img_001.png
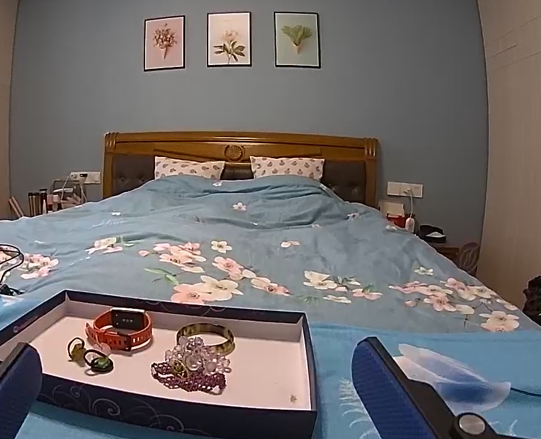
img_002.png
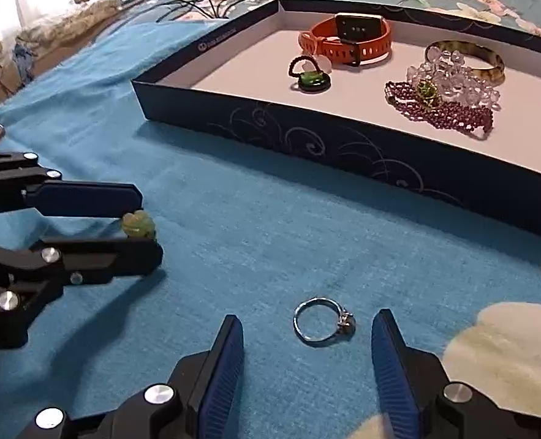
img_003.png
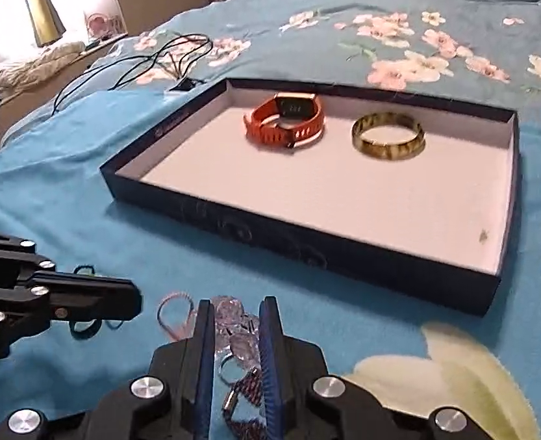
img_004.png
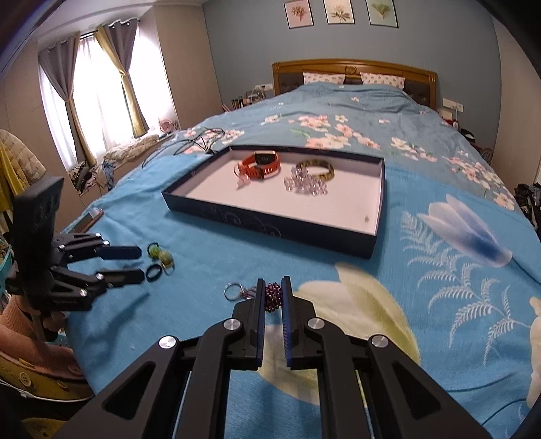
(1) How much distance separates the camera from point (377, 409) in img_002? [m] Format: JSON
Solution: {"value_m": 0.105}
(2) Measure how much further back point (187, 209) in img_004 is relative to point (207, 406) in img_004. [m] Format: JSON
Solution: {"value_m": 0.238}
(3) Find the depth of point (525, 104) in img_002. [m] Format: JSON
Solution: {"value_m": 0.198}
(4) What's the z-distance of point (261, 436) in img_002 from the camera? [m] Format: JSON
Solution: {"value_m": 0.106}
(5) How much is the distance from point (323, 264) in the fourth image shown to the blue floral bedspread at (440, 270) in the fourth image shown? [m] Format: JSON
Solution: {"value_m": 0.126}
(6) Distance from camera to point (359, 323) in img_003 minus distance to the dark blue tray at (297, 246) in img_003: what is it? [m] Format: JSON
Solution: {"value_m": -0.031}
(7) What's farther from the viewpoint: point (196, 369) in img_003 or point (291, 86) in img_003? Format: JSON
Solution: {"value": "point (291, 86) in img_003"}
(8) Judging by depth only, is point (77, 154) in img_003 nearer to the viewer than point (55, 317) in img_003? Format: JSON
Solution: {"value": false}
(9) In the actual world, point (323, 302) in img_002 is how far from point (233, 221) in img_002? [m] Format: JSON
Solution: {"value_m": 0.060}
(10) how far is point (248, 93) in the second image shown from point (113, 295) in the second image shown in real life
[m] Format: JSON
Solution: {"value_m": 0.167}
